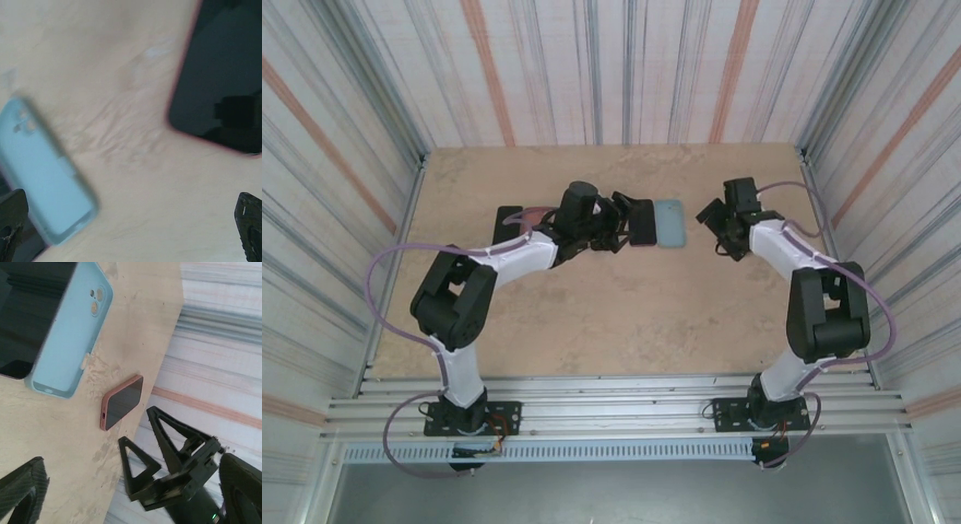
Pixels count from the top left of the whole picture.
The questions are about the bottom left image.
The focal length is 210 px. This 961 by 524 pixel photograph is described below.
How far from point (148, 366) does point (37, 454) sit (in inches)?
13.22

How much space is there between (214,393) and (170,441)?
17.32 inches

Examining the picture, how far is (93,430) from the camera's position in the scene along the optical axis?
0.360 metres

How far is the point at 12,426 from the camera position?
0.204 metres

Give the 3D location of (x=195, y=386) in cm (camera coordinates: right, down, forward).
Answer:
(19.4, -1.9, 64.5)

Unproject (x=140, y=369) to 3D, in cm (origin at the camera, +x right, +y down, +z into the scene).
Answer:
(2.1, -5.2, 47.5)

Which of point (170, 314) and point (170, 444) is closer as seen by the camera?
point (170, 444)

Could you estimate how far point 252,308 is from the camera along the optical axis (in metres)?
0.550

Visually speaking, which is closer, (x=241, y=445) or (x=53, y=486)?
(x=53, y=486)

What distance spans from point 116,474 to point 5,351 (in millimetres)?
462

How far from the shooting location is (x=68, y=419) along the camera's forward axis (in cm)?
28.5

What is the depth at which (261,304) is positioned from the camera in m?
0.526

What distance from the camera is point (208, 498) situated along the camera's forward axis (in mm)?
248

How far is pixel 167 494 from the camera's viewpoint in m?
0.242

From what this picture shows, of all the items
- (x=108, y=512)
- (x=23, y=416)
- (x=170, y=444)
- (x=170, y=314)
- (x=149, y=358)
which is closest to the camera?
(x=23, y=416)

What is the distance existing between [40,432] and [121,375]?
190 mm

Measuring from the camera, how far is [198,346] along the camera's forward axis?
0.662m
